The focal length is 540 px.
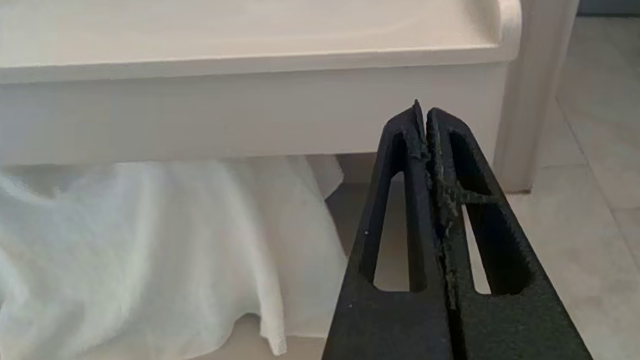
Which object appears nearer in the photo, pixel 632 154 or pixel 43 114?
pixel 43 114

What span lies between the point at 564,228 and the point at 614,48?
2.776ft

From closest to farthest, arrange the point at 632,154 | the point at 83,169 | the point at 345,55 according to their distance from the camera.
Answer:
the point at 345,55, the point at 83,169, the point at 632,154

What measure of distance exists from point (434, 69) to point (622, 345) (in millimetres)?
991

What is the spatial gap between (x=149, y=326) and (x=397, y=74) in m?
0.513

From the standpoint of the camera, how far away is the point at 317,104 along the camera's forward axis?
41.6 centimetres

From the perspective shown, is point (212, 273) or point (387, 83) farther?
point (212, 273)

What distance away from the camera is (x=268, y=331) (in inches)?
28.74

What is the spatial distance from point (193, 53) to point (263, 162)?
238 millimetres

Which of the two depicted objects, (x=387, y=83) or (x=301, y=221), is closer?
(x=387, y=83)

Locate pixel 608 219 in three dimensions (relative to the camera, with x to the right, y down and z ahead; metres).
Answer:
(0.720, 0.098, 1.293)

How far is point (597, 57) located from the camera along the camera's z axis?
172.7 cm

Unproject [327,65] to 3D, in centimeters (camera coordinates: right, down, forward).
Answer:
(0.6, -8.2, 38.6)

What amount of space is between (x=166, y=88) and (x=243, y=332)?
18.03 inches

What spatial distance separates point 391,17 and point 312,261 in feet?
1.315

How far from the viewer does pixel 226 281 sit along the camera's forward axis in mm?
717

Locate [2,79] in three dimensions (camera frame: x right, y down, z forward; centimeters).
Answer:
(-22.3, -7.2, 40.9)

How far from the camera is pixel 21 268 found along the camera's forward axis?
0.714 meters

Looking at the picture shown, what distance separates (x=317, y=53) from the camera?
0.381 m

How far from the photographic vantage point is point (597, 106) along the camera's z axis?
1566 millimetres

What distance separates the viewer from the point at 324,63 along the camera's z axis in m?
0.385

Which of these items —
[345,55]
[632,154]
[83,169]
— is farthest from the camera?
[632,154]

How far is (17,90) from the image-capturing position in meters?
0.418
